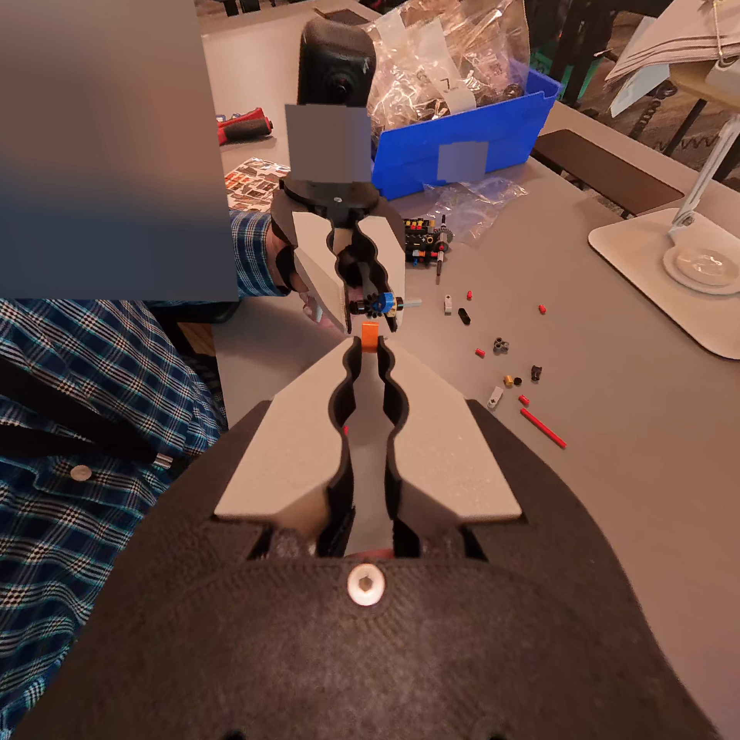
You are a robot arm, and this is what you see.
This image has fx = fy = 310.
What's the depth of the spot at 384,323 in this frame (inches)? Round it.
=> 15
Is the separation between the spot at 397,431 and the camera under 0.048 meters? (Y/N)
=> N.
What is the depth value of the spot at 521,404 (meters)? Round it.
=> 0.31
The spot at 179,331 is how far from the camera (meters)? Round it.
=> 0.45
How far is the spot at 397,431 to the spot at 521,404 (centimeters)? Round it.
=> 26
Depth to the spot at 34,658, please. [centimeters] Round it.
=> 19
